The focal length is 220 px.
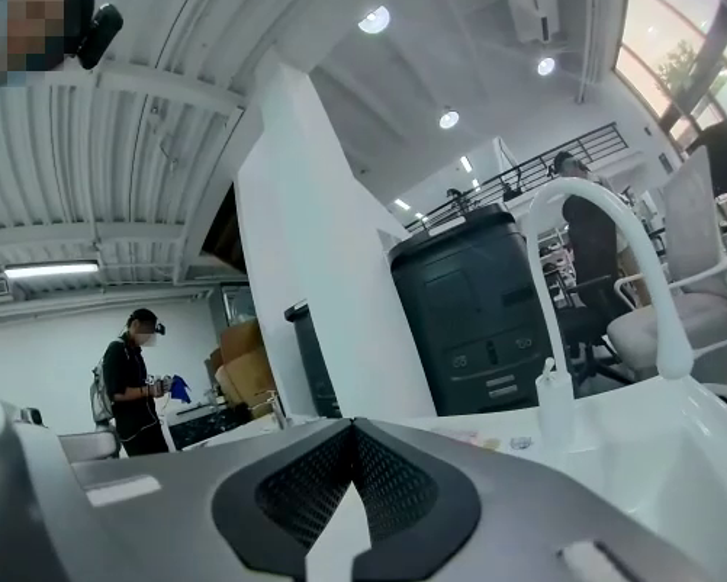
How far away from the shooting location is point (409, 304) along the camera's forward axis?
2.709ft

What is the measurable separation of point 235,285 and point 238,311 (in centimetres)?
29.9

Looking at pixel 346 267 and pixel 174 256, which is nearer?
pixel 346 267

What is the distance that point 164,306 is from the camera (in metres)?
2.768

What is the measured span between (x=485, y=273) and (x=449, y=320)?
20.6 cm

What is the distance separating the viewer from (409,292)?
82.8cm

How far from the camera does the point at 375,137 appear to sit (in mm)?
4802

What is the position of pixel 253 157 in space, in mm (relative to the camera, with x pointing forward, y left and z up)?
(1537, 878, 1101)

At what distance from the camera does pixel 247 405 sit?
123.7 cm

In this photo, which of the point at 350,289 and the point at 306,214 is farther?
the point at 306,214

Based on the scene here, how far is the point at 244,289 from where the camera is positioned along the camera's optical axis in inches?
87.29

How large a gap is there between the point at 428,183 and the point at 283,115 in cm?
579.8

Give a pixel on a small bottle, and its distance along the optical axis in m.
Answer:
(552, 402), 0.239 m

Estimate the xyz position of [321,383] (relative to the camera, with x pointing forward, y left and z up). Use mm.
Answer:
(1146, 236, -519)

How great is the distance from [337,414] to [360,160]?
5.982 m

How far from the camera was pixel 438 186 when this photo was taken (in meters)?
5.656

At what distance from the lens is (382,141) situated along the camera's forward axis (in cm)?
493.7

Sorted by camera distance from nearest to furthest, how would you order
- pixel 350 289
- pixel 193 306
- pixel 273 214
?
pixel 350 289 < pixel 273 214 < pixel 193 306
